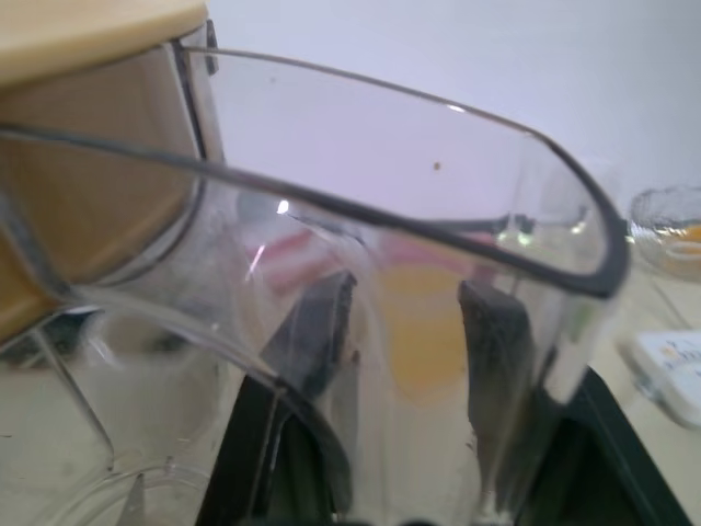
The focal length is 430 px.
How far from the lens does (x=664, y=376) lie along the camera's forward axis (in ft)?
1.102

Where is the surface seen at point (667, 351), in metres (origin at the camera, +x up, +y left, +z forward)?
(-0.074, -0.269, 0.357)

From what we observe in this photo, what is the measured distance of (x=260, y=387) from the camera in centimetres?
6.5

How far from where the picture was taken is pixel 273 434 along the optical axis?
60 mm

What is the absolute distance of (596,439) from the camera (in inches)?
2.44

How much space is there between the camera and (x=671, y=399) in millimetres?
323

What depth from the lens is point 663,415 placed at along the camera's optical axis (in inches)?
12.64

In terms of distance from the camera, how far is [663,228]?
19.84 inches

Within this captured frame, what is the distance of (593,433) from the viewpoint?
0.204ft

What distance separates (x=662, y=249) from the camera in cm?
49.5
